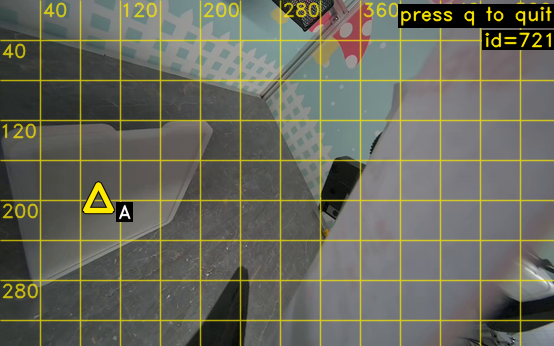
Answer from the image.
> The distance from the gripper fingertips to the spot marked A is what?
23.0 centimeters
